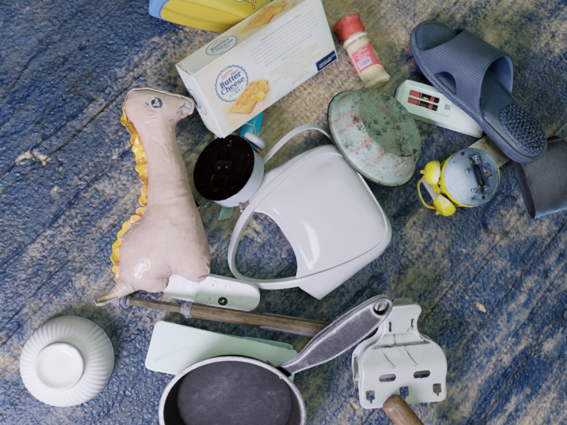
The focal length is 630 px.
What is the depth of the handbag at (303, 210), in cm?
86.8
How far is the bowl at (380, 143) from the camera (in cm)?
86.0
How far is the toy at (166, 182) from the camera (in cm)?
80.0
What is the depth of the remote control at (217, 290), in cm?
84.9
